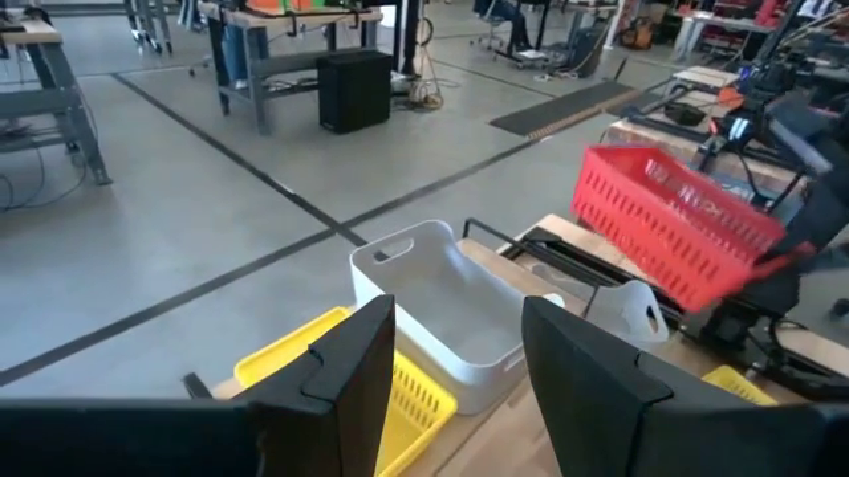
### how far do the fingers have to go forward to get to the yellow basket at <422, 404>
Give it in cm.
20.4

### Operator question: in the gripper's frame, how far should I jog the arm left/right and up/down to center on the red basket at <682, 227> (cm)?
right: 16.8, then down: 3.7

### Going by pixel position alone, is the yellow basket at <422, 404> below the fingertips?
yes

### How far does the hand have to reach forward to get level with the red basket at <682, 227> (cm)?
18.9

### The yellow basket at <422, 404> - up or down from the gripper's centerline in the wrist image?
down

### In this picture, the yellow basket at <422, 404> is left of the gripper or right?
left

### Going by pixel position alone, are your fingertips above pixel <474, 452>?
yes

